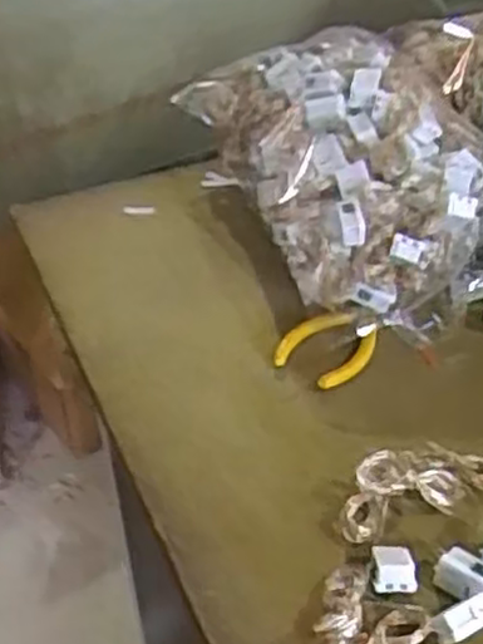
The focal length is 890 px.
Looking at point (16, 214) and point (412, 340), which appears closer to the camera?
point (412, 340)

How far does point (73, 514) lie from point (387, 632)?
1.018 metres

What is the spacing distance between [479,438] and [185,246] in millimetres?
257

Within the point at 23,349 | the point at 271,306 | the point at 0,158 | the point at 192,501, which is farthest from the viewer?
the point at 23,349

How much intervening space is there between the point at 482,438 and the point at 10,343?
1.122m

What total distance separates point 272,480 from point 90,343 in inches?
6.40

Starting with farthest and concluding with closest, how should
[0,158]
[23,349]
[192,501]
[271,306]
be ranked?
[23,349], [0,158], [271,306], [192,501]

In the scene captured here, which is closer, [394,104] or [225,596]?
[225,596]

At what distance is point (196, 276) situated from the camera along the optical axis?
618 millimetres

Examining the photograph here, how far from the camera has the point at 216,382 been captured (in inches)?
21.15

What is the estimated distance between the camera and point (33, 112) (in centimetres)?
128.4

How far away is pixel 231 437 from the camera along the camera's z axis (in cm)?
49.8

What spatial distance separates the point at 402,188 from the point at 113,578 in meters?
0.875

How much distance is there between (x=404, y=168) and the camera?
542 millimetres

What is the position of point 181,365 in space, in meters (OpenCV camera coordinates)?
(-0.037, 0.027, 0.547)

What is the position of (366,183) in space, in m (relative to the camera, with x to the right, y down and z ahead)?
(0.073, -0.080, 0.537)

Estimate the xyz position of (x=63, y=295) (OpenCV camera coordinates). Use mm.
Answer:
(-118, -17, 593)

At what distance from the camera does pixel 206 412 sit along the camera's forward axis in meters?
0.516

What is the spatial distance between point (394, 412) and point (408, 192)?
0.429 feet

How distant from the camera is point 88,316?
58.1 centimetres

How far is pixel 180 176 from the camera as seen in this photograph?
70.7 centimetres

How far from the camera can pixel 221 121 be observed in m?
0.659

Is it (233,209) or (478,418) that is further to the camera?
(233,209)
